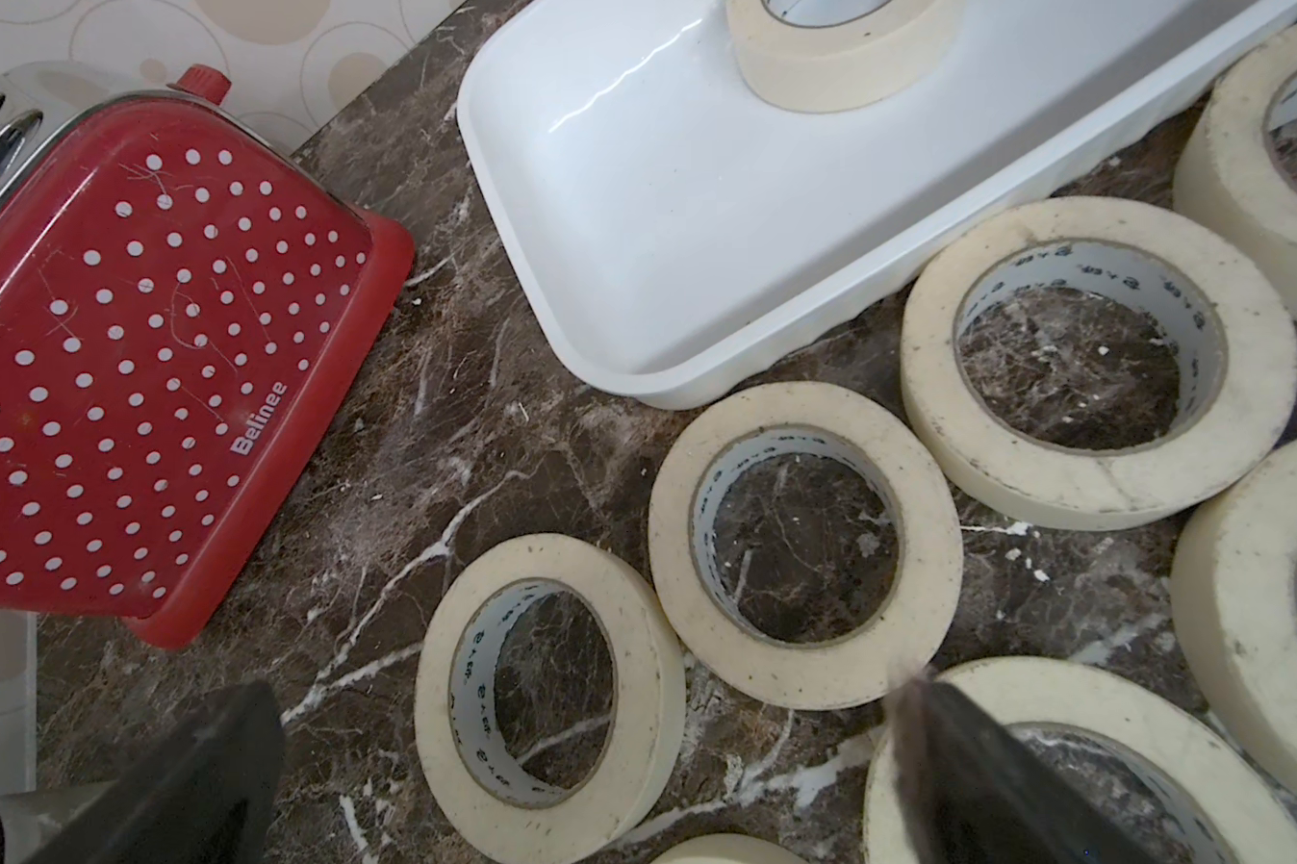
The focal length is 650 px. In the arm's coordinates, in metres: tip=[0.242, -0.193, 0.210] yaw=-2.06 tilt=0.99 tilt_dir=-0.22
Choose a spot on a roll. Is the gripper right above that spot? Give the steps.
Roll: at (532, 823)
Spot straight below the gripper: (765, 701)
Error right in the image ≈ -0.093 m
Error up in the image ≈ -0.040 m
Image right, in the arm's axes = (cos(yaw), sin(yaw)) = (cos(-2.06), sin(-2.06)) = (-0.470, -0.883)
Image up, in the arm's axes = (-sin(yaw), cos(yaw)) = (0.883, -0.470)
Move = error right × image right + error up × image up = -0.093 × (-0.470, -0.883) + (-0.040) × (0.883, -0.470) = (0.008, 0.101) m
Goal = tip + move = (0.242, -0.193) + (0.008, 0.101) = (0.250, -0.092) m
Length of the move = √(0.008² + 0.101²) = 0.101 m
Lined up (within 0.02 m)? 0.101 ≥ 0.02, so no
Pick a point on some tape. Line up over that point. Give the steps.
Tape: at (1116, 249)
Spot straight below the gripper: (765, 701)
Error right in the image ≈ 0.149 m
Error up in the image ≈ 0.140 m
Image right, in the arm's axes = (cos(yaw), sin(yaw)) = (cos(-2.06), sin(-2.06)) = (-0.470, -0.883)
Image up, in the arm's axes = (-sin(yaw), cos(yaw)) = (0.883, -0.470)
Move = error right × image right + error up × image up = 0.149 × (-0.470, -0.883) + 0.140 × (0.883, -0.470) = (0.054, -0.197) m
Goal = tip + move = (0.242, -0.193) + (0.054, -0.197) = (0.296, -0.390) m
Length of the move = √(0.054² + (-0.197)²) = 0.204 m
Lined up already (within 0.02 m)? 0.204 ≥ 0.02, so no
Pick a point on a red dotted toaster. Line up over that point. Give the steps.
Red dotted toaster: at (70, 446)
Spot straight below the gripper: (765, 701)
Error right in the image ≈ -0.290 m
Error up in the image ≈ 0.100 m
Image right, in the arm's axes = (cos(yaw), sin(yaw)) = (cos(-2.06), sin(-2.06)) = (-0.470, -0.883)
Image up, in the arm's axes = (-sin(yaw), cos(yaw)) = (0.883, -0.470)
Move = error right × image right + error up × image up = -0.290 × (-0.470, -0.883) + 0.100 × (0.883, -0.470) = (0.225, 0.209) m
Goal = tip + move = (0.242, -0.193) + (0.225, 0.209) = (0.467, 0.016) m
Length of the move = √(0.225² + 0.209²) = 0.307 m
Lined up already (within 0.02 m)? 0.307 ≥ 0.02, so no
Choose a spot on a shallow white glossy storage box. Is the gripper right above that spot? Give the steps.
Shallow white glossy storage box: at (705, 221)
Spot straight below the gripper: (765, 701)
Error right in the image ≈ -0.008 m
Error up in the image ≈ 0.221 m
Image right, in the arm's axes = (cos(yaw), sin(yaw)) = (cos(-2.06), sin(-2.06)) = (-0.470, -0.883)
Image up, in the arm's axes = (-sin(yaw), cos(yaw)) = (0.883, -0.470)
Move = error right × image right + error up × image up = -0.008 × (-0.470, -0.883) + 0.221 × (0.883, -0.470) = (0.199, -0.097) m
Goal = tip + move = (0.242, -0.193) + (0.199, -0.097) = (0.441, -0.290) m
Length of the move = √(0.199² + (-0.097)²) = 0.221 m
Lined up (within 0.02 m)? 0.221 ≥ 0.02, so no
